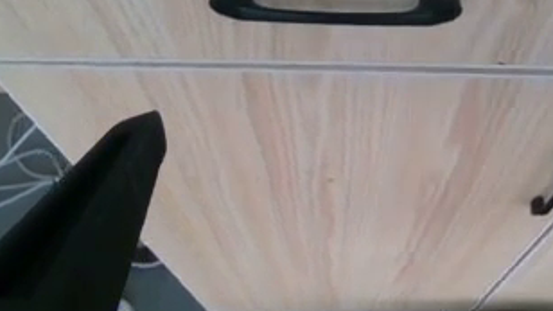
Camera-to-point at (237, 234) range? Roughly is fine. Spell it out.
Twenty-six inches.

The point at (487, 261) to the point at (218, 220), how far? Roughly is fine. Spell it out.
Thirteen inches.

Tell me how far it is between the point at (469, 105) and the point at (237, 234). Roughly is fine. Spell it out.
Thirteen inches.

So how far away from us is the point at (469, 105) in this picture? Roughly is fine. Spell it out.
Sixteen inches.

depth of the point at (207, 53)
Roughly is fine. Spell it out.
Fifteen inches.

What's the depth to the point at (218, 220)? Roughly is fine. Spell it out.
Twenty-four inches.

